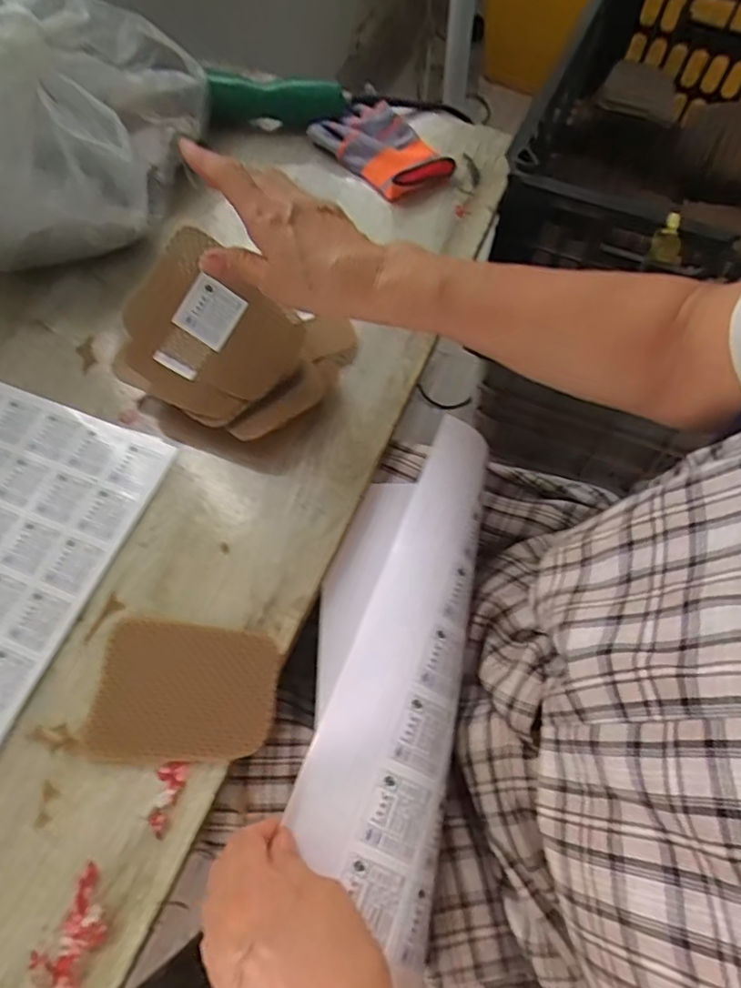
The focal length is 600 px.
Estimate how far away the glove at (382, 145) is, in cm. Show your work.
Opposite edges: (307, 129), (455, 168)
Actual size ≈ 15.7 cm
Apparent size = √((455 − 307)² + (168 − 129)²) = 153 px
Distance from the camera = focal length × actual size ÷ apparent size = 600 × 15.7 ÷ 153 = 61.6 cm
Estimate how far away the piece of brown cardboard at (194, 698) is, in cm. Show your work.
Opposite edges: (96, 692), (276, 692)
Actual size ≈ 12.3 cm
Apparent size = 276 − 96 = 180 px
Distance from the camera = focal length × actual size ÷ apparent size = 600 × 12.3 ÷ 180 = 41.0 cm
